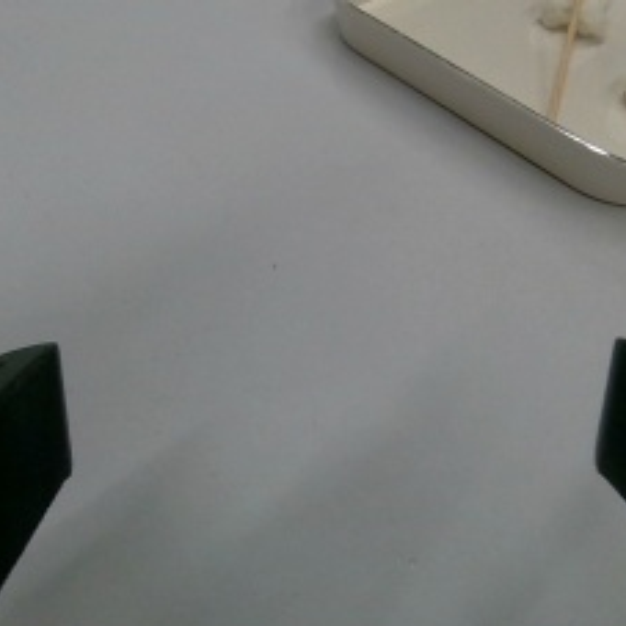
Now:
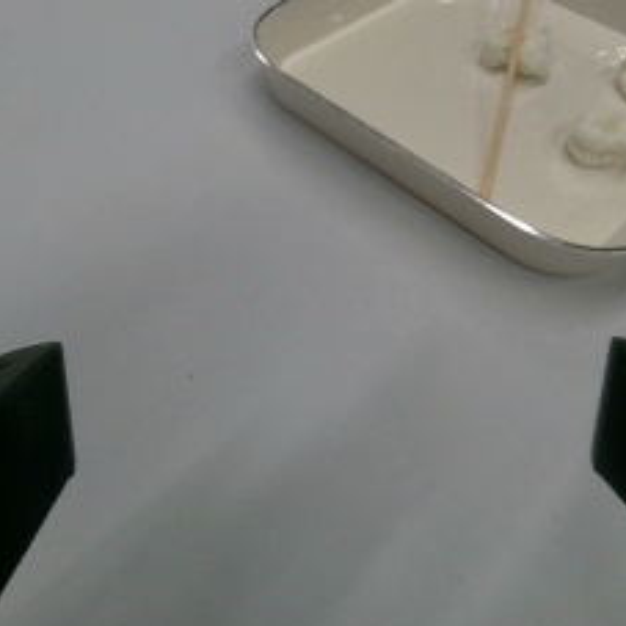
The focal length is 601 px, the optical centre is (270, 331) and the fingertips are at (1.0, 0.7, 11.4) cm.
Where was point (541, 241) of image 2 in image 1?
[607, 162]
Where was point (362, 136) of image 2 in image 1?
[436, 67]
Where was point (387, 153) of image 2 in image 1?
[457, 83]
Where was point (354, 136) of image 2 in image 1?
[427, 69]
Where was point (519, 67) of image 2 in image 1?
[579, 26]
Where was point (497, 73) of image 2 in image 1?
[557, 32]
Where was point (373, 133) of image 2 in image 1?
[445, 63]
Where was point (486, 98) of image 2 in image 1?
[547, 54]
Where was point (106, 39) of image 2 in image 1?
out of view
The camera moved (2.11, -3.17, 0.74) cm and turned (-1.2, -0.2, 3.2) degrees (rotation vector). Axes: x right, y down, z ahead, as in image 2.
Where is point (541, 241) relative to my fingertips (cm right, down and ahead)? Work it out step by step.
Match in image 1: (607, 162)
Lens distortion: small
Without the rotation = (607, 162) rotated by (1.2, 0.2, -3.2) degrees = (602, 129)
Shift in y = 129 - 241 = -112 px
Pixels from centre = 129 - 331 = -202 px
Depth = (focal length * move down - pixels from centre * move ahead) / shift = (601 * (-3.17) - (-202) * 0.74) / (-112) = (-1905.17 - (-149.48)) / (-112) = -1755.69 / (-112) = 15.7 cm
Right of the camera = (x - centre x) * depth / focal length = (541 - 270) * 15.7 / 601 = 7.1 cm
Down from the camera = (y - centre y) * depth / focal length = (241 - 331) * 15.7 / 601 = -2.4 cm
From the fingertips = (right, down, depth) - fingertips = (7.1, -2.4, 15.7) - (1.0, 0.7, 11.4) = (6.1, -3.1, 4.3) cm
Would the fingertips close on that exact spot? no
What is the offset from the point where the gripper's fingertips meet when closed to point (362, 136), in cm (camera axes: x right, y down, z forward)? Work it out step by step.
Match in image 1: (436, 67)
Lens distortion: small
Without the rotation = (436, 67) rotated by (1.2, 0.2, -3.2) degrees = (424, 43)
Shift in y = 43 - 136 = -93 px
Pixels from centre = 43 - 331 = -288 px
Depth = (focal length * move down - pixels from centre * move ahead) / shift = (601 * (-3.17) - (-288) * 0.74) / (-93) = (-1905.17 - (-213.12)) / (-93) = -1692.05 / (-93) = 18.2 cm
Right of the camera = (x - centre x) * depth / focal length = (362 - 270) * 18.2 / 601 = 2.8 cm
Down from the camera = (y - centre y) * depth / focal length = (136 - 331) * 18.2 / 601 = -5.9 cm
From the fingertips = (right, down, depth) - fingertips = (2.8, -5.9, 18.2) - (1.0, 0.7, 11.4) = (1.8, -6.6, 6.8) cm
Would the fingertips close on that exact spot? no
